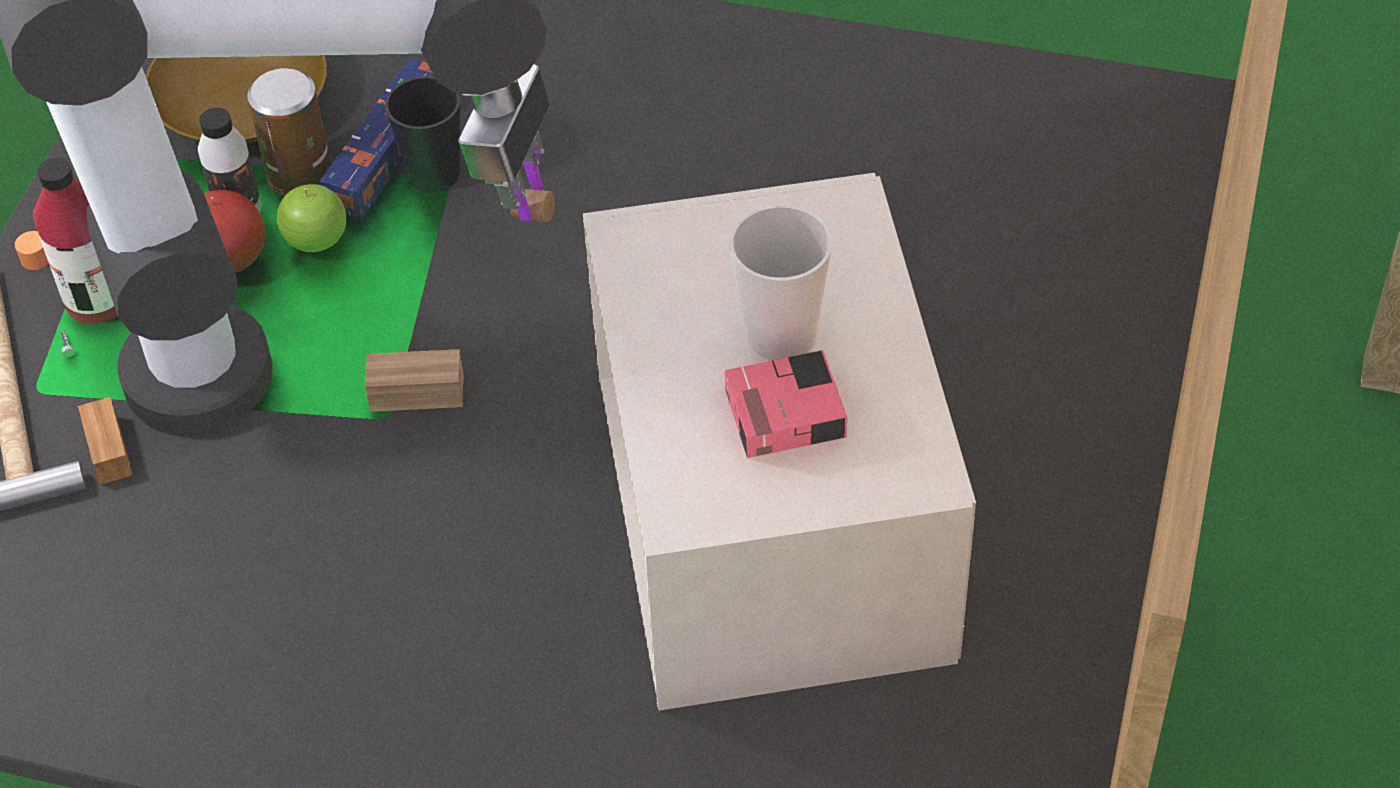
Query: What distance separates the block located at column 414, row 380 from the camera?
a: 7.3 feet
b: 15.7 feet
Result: a
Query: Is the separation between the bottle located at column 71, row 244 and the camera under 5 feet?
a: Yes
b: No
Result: b
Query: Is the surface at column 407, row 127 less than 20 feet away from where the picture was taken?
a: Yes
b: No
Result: a
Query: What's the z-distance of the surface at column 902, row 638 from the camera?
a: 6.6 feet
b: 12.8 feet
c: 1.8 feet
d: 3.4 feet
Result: a
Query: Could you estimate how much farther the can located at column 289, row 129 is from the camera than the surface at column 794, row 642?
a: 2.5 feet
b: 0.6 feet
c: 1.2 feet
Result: c
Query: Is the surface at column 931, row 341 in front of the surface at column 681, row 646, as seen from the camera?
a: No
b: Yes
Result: a
